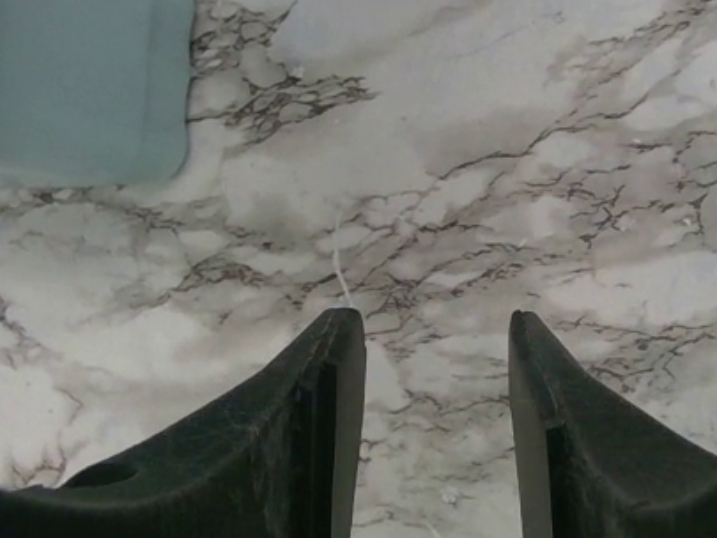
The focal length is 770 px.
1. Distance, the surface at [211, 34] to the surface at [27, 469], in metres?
0.216 m
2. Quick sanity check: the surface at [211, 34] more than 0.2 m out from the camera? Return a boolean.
True
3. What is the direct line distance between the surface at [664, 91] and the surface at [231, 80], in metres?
0.185 m
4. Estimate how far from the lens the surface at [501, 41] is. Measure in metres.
0.296 m
